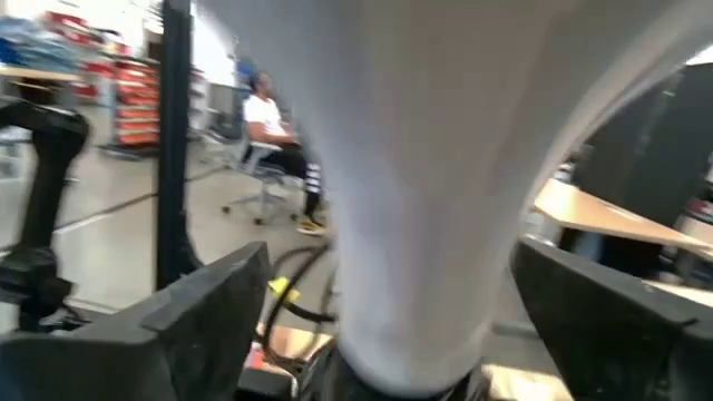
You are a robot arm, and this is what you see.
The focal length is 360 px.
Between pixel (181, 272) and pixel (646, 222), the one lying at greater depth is pixel (646, 222).
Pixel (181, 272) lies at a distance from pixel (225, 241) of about 2.32 m.
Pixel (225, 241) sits 2.76 m from the camera.
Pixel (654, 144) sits 2.04 m from the camera.
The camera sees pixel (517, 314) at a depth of 2.34 m.
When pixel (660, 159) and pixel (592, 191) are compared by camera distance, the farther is pixel (592, 191).
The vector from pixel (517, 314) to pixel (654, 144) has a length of 1.30 m.
